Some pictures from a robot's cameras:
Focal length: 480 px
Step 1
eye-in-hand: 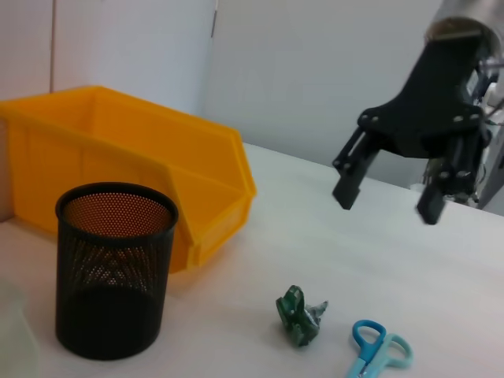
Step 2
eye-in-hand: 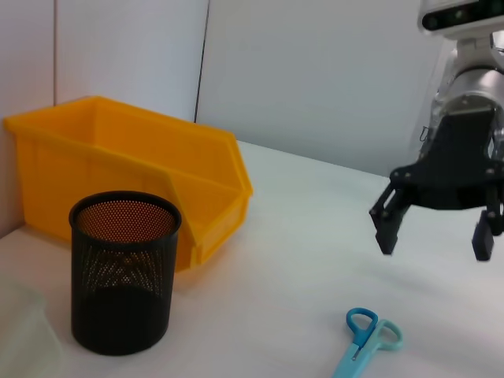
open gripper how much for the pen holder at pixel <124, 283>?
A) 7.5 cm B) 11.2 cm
A
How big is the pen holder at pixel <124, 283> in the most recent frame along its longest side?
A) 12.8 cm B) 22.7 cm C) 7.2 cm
A
